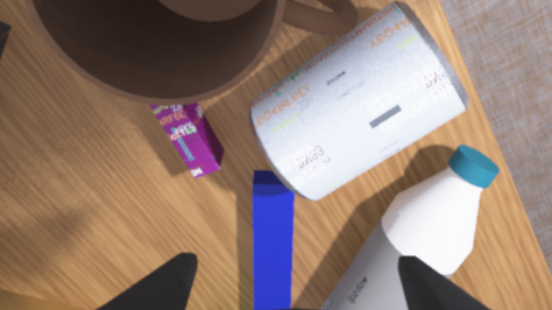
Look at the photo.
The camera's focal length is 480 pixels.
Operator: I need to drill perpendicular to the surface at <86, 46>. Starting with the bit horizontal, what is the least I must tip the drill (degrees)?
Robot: 0
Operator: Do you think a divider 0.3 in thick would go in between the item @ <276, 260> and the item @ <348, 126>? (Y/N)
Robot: Y.
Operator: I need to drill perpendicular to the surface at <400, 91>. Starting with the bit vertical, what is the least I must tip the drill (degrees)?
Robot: 13
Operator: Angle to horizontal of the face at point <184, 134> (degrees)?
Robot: 0
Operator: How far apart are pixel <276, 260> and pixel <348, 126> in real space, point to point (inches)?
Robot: 6.2
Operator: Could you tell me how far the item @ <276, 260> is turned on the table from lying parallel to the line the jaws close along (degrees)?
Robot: 89
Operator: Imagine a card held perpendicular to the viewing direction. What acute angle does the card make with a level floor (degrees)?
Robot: 30
